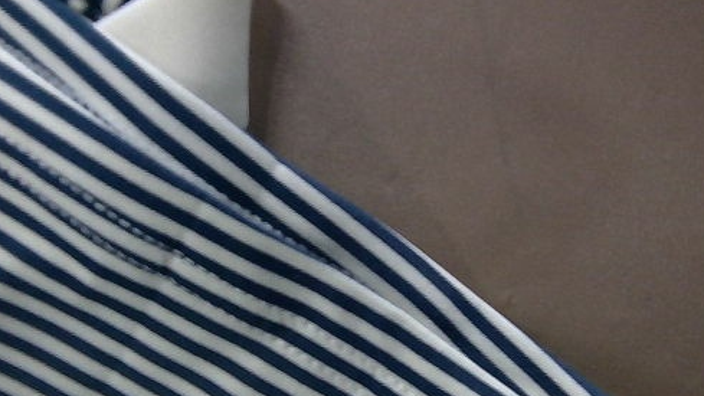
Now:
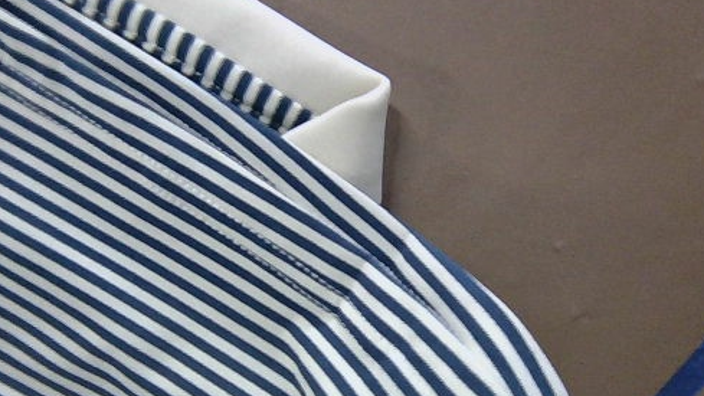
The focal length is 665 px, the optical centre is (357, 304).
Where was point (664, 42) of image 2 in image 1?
out of view
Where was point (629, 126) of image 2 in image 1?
out of view
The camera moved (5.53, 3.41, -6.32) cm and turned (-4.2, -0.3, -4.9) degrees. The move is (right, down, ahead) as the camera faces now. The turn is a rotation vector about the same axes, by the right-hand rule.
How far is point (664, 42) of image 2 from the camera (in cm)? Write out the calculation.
Same point in image 1: out of view, so can't triangulate
Depth by eye: about 19.9 cm
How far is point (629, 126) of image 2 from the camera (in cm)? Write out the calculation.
Same point in image 1: out of view, so can't triangulate
Depth by eye: about 20.1 cm
